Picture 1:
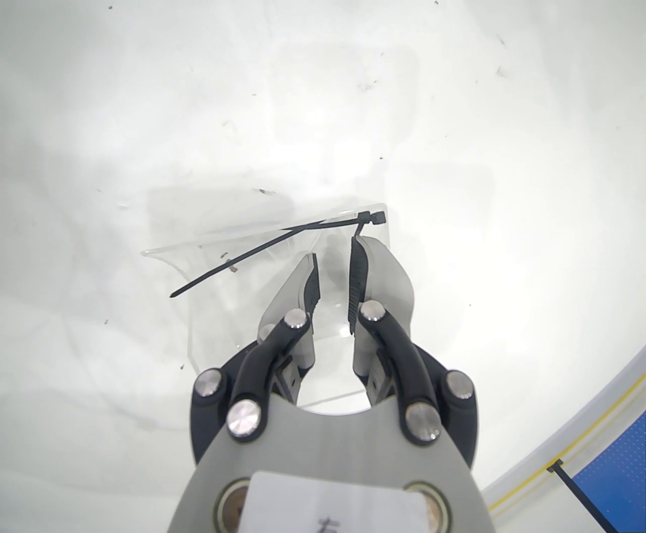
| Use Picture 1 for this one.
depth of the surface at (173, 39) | 4 in |
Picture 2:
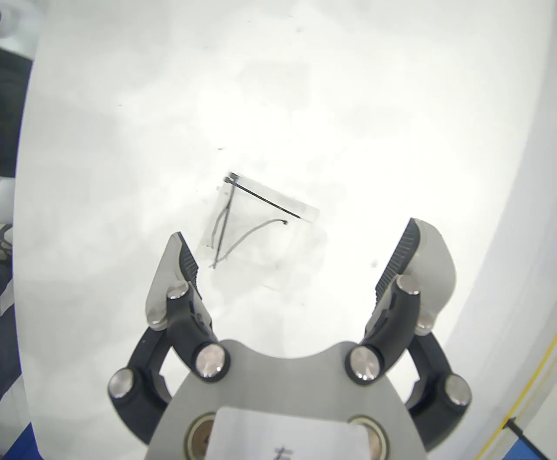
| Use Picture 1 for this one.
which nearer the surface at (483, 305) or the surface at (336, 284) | The surface at (336, 284) |
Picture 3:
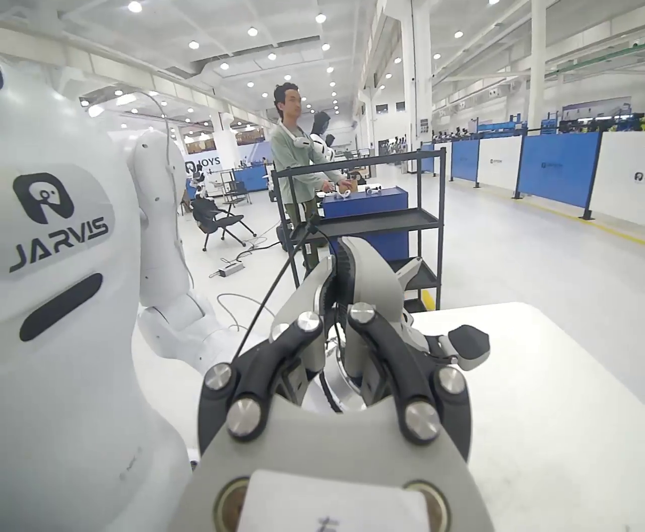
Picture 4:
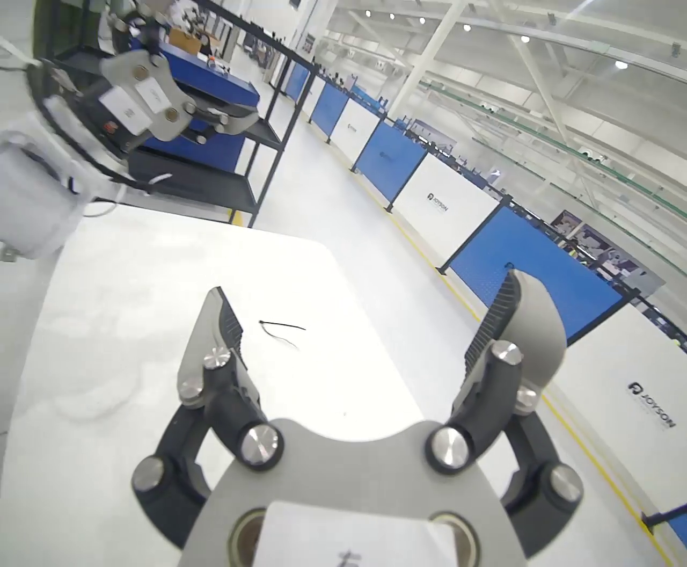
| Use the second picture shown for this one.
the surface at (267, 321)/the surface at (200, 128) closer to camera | The surface at (200, 128) |
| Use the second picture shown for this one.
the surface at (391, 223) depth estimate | 10 in |
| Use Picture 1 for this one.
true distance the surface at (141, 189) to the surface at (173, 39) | 3 in |
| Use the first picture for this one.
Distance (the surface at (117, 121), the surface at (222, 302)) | 4 in |
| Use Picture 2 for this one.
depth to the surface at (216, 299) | 10 in |
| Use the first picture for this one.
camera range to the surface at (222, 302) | 6 in |
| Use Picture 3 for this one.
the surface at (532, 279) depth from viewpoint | 80 in |
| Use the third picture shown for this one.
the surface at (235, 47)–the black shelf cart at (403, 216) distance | 238 in |
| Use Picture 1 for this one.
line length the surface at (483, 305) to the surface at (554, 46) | 7 in |
